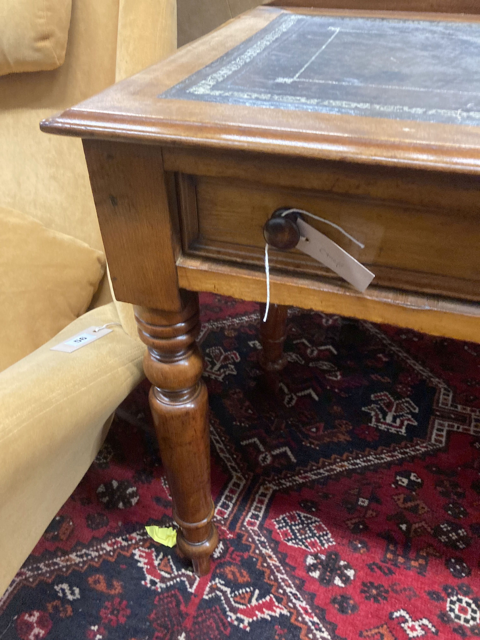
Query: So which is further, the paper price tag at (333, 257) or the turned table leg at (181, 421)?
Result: the turned table leg
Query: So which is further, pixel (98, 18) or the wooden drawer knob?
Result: pixel (98, 18)
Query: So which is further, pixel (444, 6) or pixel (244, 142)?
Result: pixel (444, 6)
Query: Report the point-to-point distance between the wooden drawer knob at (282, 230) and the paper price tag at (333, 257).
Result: about 6.1 cm
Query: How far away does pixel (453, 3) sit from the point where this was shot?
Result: about 100.3 cm
